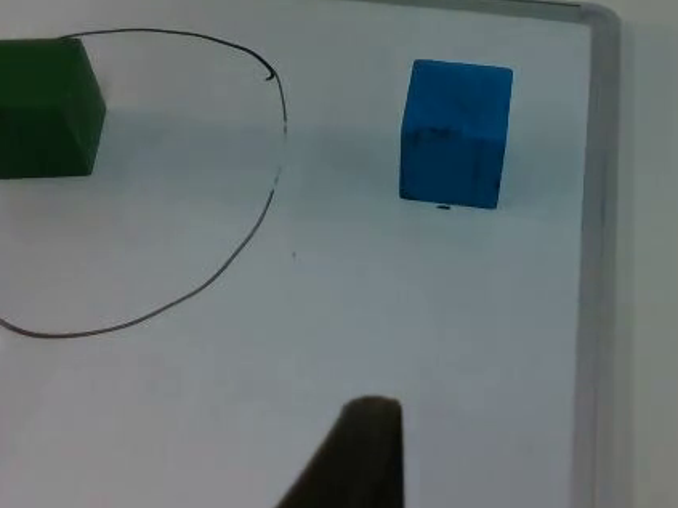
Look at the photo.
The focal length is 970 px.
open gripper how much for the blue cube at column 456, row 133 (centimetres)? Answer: 4.9cm
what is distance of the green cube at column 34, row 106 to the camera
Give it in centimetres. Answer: 45.1cm
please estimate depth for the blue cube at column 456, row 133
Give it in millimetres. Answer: 445mm
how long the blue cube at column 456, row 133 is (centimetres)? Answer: 7.0cm
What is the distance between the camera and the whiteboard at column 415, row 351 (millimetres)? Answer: 427mm
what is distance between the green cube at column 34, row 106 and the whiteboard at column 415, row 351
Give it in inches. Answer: 8.2in
